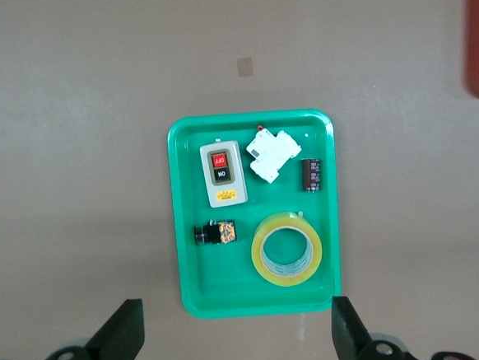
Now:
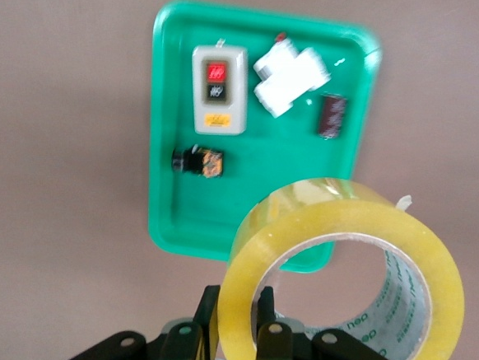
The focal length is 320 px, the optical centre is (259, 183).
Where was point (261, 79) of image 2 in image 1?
[253, 158]
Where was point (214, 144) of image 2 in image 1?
[225, 217]
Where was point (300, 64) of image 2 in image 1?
[278, 142]
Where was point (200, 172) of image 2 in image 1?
[218, 240]
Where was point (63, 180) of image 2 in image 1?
[103, 275]
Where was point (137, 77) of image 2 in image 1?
[157, 177]
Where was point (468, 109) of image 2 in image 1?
[410, 147]
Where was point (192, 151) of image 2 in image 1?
[210, 224]
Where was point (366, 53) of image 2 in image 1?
[324, 125]
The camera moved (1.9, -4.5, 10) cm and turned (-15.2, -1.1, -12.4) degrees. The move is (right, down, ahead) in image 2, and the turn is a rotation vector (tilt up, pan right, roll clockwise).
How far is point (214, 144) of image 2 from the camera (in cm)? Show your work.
Same point in image 1: (225, 217)
Lens distortion: small
Without the rotation = (225, 217) rotated by (15.2, 1.1, 12.4) degrees = (234, 125)
Parallax in x = 234 - 214 = 20 px
Pixels from centre = 234 - 259 = -25 px
Depth = (focal length × move right - pixels from centre × move ahead) / parallax = (320 × 1.9 - (-25) × 10) / 20 = (608 - (-250)) / 20 = 858 / 20 = 42.9 cm
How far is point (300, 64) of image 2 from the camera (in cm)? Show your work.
Same point in image 1: (278, 142)
Lens distortion: small
Without the rotation = (278, 142) rotated by (15.2, 1.1, 12.4) degrees = (304, 57)
Parallax in y = 57 - 64 = -7 px, too small to triangulate
Depth ≈ 36.3 cm
